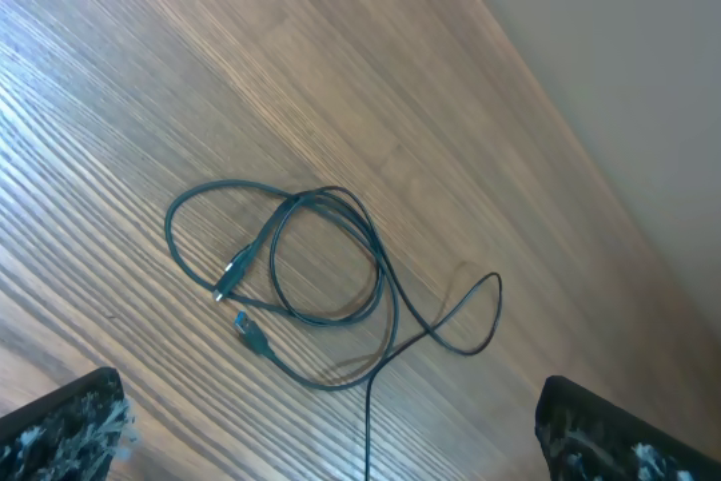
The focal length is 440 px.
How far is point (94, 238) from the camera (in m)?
0.29
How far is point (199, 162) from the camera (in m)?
0.34
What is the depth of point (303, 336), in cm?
36.6
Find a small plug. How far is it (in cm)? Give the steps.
Position in the image: (251, 334)
Edge pixels: (236, 316), (269, 356)
Size in pixels = sqrt((269 - 236)**2 + (356 - 316)**2) = 52 px
Actual size ~ 4.2 cm
Distance from the camera = focal length * actual size / size in pixels = 440 * 4.2 / 52 = 35.5 cm
